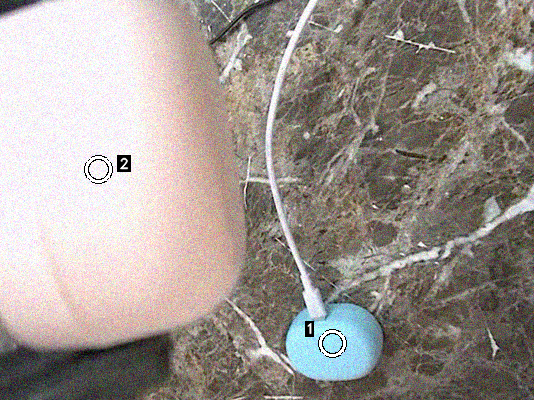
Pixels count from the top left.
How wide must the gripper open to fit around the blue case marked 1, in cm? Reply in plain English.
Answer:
Best guess: 5.9 centimetres.
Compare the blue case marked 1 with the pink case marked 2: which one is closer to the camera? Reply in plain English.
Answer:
The pink case is nearer.
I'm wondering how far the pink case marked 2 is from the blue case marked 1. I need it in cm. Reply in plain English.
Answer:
Looks like 31.1 centimetres.
